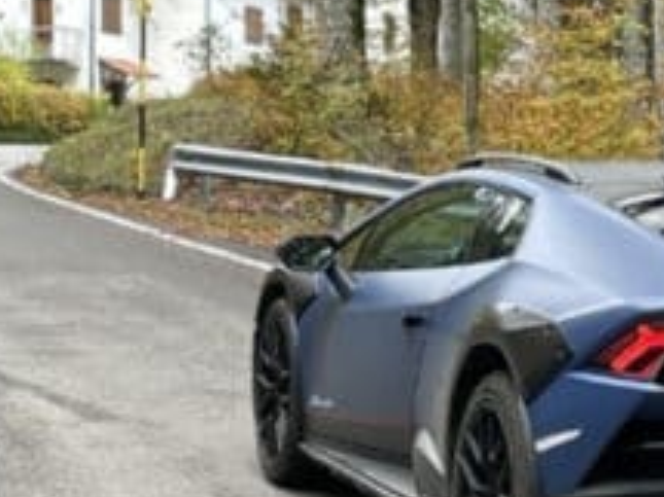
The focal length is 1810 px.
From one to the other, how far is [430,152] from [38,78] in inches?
2188

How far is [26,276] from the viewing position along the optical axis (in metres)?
14.4

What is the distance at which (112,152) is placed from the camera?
24.8m

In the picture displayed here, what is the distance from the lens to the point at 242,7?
248 feet

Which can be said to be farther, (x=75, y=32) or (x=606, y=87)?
(x=75, y=32)

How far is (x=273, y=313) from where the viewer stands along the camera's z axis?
295 inches

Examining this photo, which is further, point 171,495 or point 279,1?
point 279,1

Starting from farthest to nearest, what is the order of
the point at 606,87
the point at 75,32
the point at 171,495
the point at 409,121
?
1. the point at 75,32
2. the point at 409,121
3. the point at 606,87
4. the point at 171,495

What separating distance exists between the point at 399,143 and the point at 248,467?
13242mm

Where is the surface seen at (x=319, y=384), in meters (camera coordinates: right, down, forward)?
(-0.04, 0.50, 6.73)

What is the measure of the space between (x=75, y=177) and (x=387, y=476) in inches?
766

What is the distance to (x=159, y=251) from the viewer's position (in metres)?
16.4

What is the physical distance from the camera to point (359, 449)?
6286 millimetres

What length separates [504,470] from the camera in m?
4.94

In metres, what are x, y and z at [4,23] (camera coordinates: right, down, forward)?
(-13.10, -9.11, 74.53)

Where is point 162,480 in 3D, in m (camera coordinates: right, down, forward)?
(-0.67, 0.92, 7.40)

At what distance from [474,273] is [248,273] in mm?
9281

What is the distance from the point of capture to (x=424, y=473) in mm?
5538

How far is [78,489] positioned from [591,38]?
11896 millimetres

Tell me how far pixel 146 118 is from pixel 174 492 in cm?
1715

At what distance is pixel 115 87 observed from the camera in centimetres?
6356

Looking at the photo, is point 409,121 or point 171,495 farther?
point 409,121

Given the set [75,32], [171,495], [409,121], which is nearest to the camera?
[171,495]
